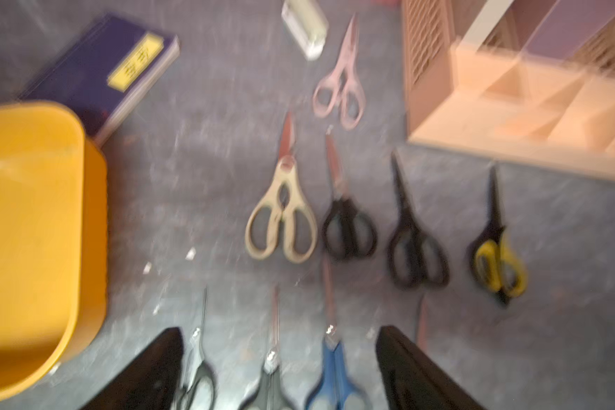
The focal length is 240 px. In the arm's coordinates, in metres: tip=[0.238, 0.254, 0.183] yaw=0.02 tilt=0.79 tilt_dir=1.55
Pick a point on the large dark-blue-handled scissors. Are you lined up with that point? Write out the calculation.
Large dark-blue-handled scissors: at (338, 402)
Where the gripper would land, going straight down: (269, 312)
Error right in the picture ≈ 0.071 m
Error up in the picture ≈ -0.079 m
Picture right, in the arm's axes = (cos(yaw), sin(yaw)) = (cos(0.02), sin(0.02)) = (1.000, 0.020)
Picture up, in the arm's axes = (-sin(yaw), cos(yaw)) = (-0.020, 1.000)
Move = error right × picture right + error up × picture up = 0.071 × (1.000, 0.020) + (-0.079) × (-0.020, 1.000) = (0.073, -0.078) m
New position = tip + move = (0.238, 0.254) + (0.073, -0.078) = (0.311, 0.176) m
Distance to move = √(0.073² + (-0.078)²) = 0.107 m
Lined up (within 0.02 m)? 0.107 ≥ 0.02, so no
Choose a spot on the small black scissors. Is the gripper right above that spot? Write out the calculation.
Small black scissors: at (417, 258)
Where the gripper would land, going straight down: (269, 312)
Error right in the picture ≈ 0.181 m
Error up in the picture ≈ 0.058 m
Picture right, in the arm's axes = (cos(yaw), sin(yaw)) = (cos(0.02), sin(0.02)) = (1.000, 0.020)
Picture up, in the arm's axes = (-sin(yaw), cos(yaw)) = (-0.020, 1.000)
Move = error right × picture right + error up × picture up = 0.181 × (1.000, 0.020) + 0.058 × (-0.020, 1.000) = (0.180, 0.062) m
New position = tip + move = (0.238, 0.254) + (0.180, 0.062) = (0.418, 0.316) m
Distance to move = √(0.180² + 0.062²) = 0.190 m
Lined up (within 0.02 m)? 0.190 ≥ 0.02, so no
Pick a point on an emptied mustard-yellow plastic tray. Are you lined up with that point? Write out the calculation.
Emptied mustard-yellow plastic tray: at (26, 170)
Where the gripper would land, going straight down: (269, 312)
Error right in the picture ≈ -0.304 m
Error up in the picture ≈ 0.148 m
Picture right, in the arm's axes = (cos(yaw), sin(yaw)) = (cos(0.02), sin(0.02)) = (1.000, 0.020)
Picture up, in the arm's axes = (-sin(yaw), cos(yaw)) = (-0.020, 1.000)
Move = error right × picture right + error up × picture up = -0.304 × (1.000, 0.020) + 0.148 × (-0.020, 1.000) = (-0.307, 0.142) m
New position = tip + move = (0.238, 0.254) + (-0.307, 0.142) = (-0.069, 0.396) m
Distance to move = √((-0.307)² + 0.142²) = 0.338 m
Lined up (within 0.02 m)? 0.338 ≥ 0.02, so no
